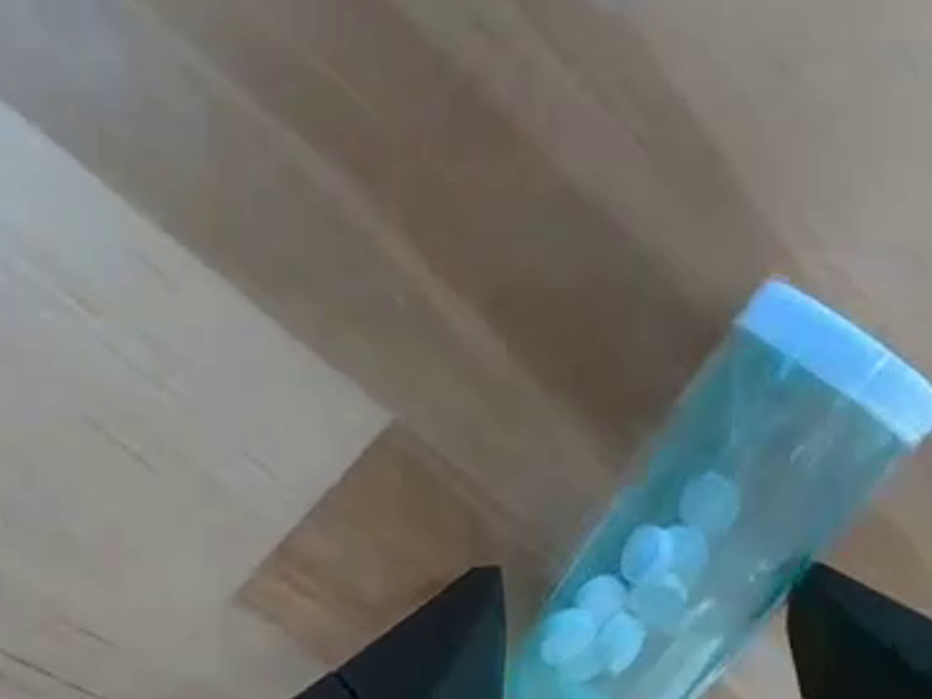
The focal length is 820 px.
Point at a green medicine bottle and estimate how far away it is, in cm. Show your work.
Position in the image: (733, 530)
Edge pixels: (632, 478), (782, 603)
Size in the image = √((782 - 632)² + (603 - 478)²) = 195 px
Real size ≈ 2.4 cm
Distance from the camera = focal length · real size / size in the image = 820 · 2.4 / 195 = 10.1 cm
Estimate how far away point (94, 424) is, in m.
0.09
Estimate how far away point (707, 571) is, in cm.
9.7
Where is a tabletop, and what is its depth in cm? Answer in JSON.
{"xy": [59, 381], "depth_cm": 8.7}
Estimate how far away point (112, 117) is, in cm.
8.0
